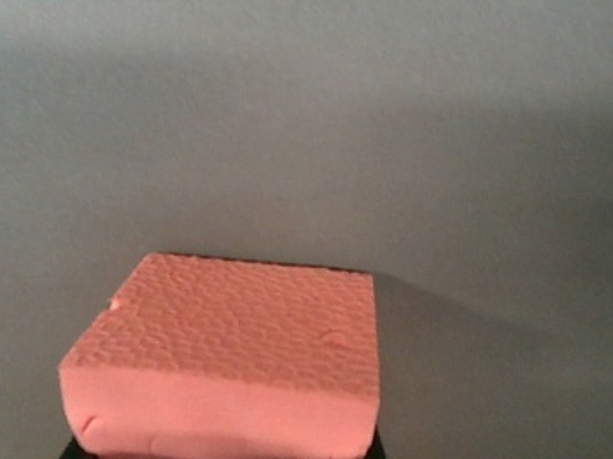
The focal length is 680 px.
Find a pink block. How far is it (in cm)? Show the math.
Position in the image: (219, 391)
Edge pixels: (77, 437), (370, 437)
Span in the image = 370 - 77 = 293 px
Physical span ≈ 5.7 cm
Depth = focal length · physical span / span in the image = 680 · 5.7 / 293 = 13.2 cm
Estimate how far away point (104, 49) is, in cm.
16.6
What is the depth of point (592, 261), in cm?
17.1
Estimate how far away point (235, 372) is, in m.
0.13
